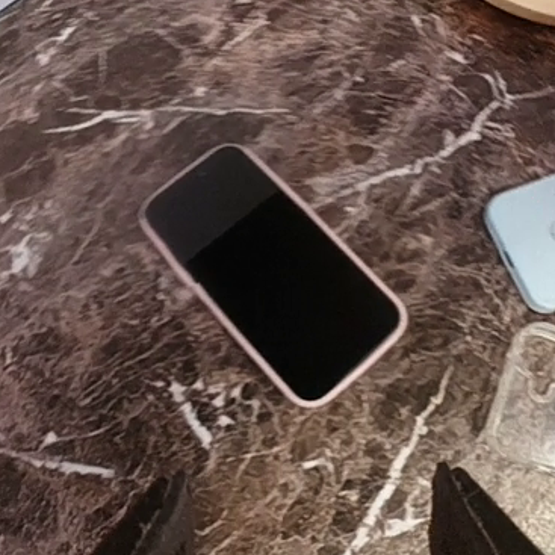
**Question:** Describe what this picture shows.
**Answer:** A phone in a pink case lies face up on a dark brown marble-patterned surface, with a light blue phone or case and a clear phone case partly visible at the right and dark gripper tips at the bottom.

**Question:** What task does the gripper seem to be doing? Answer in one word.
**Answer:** Grasping

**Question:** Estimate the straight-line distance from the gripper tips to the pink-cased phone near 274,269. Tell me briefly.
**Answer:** The pink-cased phone near 274,269 is located 182 millimeters from the end effector's fingertips.

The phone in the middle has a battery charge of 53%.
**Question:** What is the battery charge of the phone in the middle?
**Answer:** The phone in the middle has a battery charge of 53%.

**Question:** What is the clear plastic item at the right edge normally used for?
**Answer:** Protecting a phone

